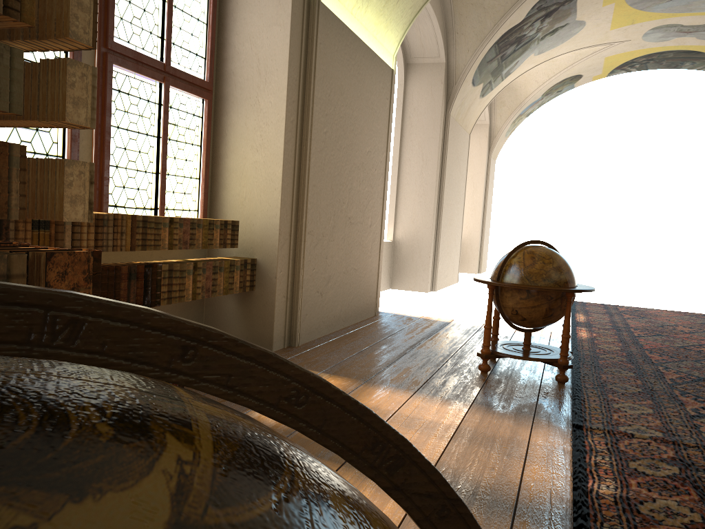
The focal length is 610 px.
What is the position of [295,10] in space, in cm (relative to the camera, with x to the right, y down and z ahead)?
(-61, -287, 659)

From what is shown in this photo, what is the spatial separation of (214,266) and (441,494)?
5717 millimetres

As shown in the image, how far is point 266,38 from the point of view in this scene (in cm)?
662

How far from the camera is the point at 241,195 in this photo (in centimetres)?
683

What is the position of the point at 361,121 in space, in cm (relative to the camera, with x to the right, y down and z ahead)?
(12, -218, 860)

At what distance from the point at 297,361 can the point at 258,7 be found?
152 inches

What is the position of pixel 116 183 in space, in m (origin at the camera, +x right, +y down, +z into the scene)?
(-2.13, -0.84, 5.52)

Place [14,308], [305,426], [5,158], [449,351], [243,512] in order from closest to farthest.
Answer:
[243,512]
[14,308]
[305,426]
[5,158]
[449,351]

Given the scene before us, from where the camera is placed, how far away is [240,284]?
6539mm

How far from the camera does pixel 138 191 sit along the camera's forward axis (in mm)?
5811

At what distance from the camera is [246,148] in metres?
6.78

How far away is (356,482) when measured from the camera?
3.54 meters

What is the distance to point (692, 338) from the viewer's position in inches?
383

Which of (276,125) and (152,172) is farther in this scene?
(276,125)

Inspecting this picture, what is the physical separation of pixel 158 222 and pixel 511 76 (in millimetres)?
14074

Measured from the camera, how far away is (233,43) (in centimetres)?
676

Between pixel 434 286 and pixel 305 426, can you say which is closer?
pixel 305 426

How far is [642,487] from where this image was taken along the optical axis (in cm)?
368

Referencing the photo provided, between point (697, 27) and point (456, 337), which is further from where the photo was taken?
point (697, 27)

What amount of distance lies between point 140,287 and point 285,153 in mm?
2420

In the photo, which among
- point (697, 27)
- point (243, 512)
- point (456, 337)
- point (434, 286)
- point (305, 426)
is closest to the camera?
point (243, 512)

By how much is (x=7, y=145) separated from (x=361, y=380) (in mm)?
4051

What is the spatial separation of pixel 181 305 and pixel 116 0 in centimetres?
304
